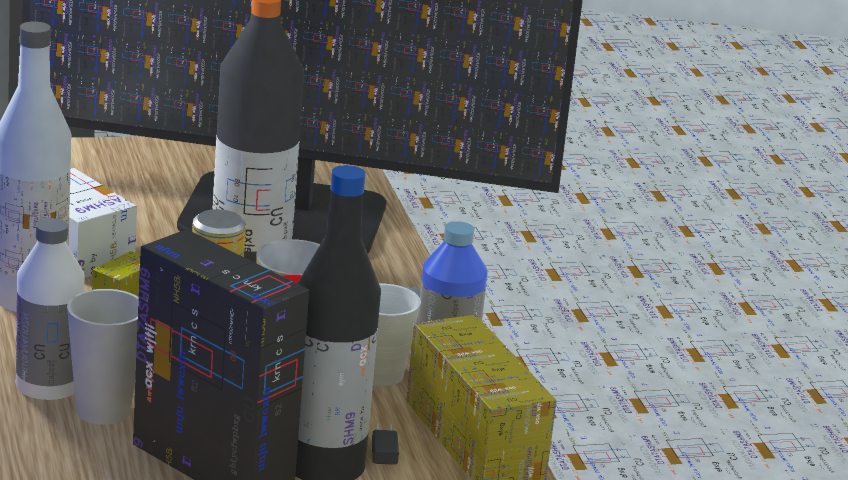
please estimate depth for the spot at pixel (320, 61)
Measure in m. Leave out the unit. 2.58
Which one is deeper in the image, the spot at pixel (90, 166) or the cup at pixel (103, 353)? spot at pixel (90, 166)
Quick check: how far is the spot at pixel (396, 180) from the bottle at pixel (46, 314) in m? Leave out the unit. 2.61
Estimate, in the real 3D scene, the distance from the cup at pixel (103, 353) to the spot at pixel (90, 166). Measure in m. Leave out the unit. 0.61
Pick the nearer of the spot at pixel (396, 180) and the spot at pixel (371, 214). spot at pixel (371, 214)
Now find how far the spot at pixel (123, 221) is from the spot at pixel (320, 61). Measure in m. Leave out the unit. 0.28
What's the camera depth reading for the bottle at pixel (46, 314) in m? Leave out the unit. 2.22
